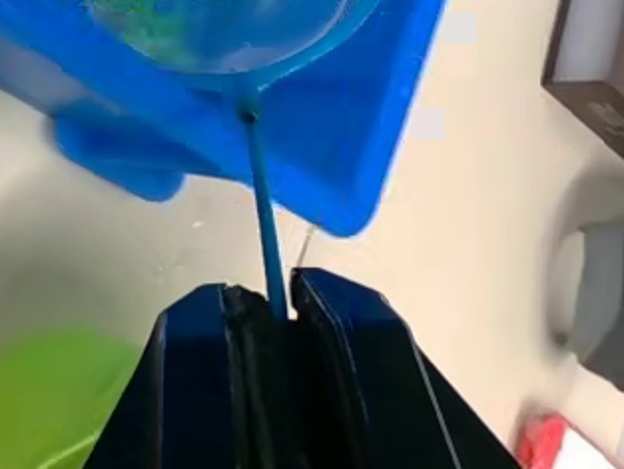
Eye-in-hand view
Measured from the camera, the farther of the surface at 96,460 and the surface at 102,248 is the surface at 102,248.
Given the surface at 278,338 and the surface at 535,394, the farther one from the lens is the surface at 535,394.
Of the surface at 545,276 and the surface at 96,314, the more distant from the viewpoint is the surface at 545,276.
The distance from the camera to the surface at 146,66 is 15.0 centimetres.
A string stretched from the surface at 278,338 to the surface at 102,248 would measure 16.8 centimetres.
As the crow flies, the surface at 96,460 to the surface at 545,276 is 41.0 centimetres.
